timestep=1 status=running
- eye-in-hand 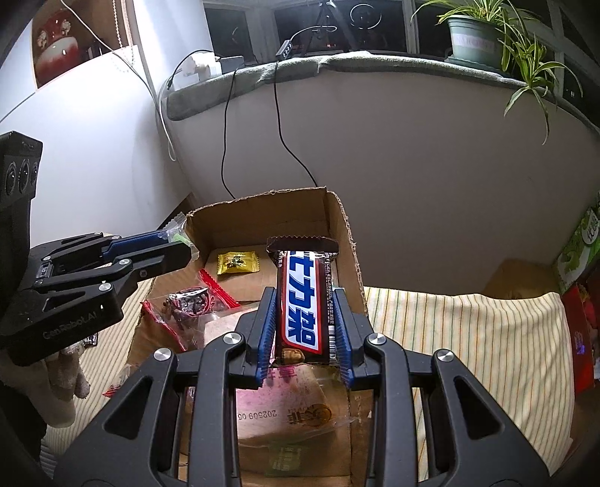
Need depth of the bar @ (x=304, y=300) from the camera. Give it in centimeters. about 10 centimeters
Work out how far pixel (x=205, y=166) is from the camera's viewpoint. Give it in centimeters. about 55 centimeters
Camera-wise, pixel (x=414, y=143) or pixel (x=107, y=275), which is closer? pixel (x=107, y=275)
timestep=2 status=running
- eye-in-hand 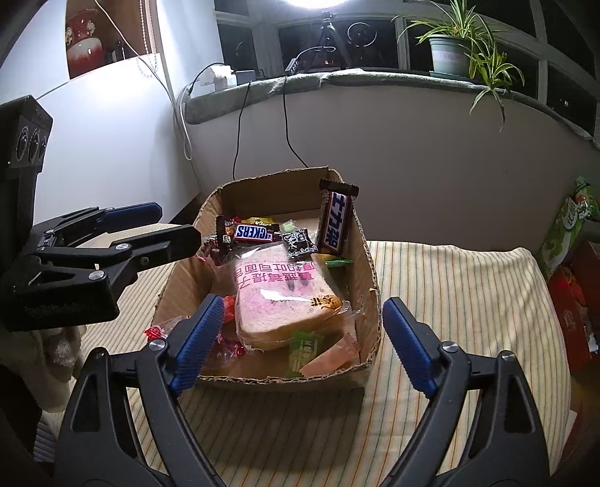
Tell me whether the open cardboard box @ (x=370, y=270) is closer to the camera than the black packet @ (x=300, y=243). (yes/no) yes
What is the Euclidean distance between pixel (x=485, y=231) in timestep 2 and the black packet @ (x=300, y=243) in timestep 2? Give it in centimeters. about 58 centimeters
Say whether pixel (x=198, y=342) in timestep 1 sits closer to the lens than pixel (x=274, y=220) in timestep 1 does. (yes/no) yes
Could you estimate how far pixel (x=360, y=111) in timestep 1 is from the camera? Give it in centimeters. about 36 centimeters
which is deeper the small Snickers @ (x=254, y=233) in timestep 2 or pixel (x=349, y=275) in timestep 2 the small Snickers @ (x=254, y=233) in timestep 2
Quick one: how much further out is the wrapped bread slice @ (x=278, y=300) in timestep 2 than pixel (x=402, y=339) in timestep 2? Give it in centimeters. about 9 centimeters
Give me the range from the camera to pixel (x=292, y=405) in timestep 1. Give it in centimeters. about 11 centimeters
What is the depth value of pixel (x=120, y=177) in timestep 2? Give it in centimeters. about 44 centimeters
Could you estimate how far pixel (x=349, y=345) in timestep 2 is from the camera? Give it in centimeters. about 16 centimeters
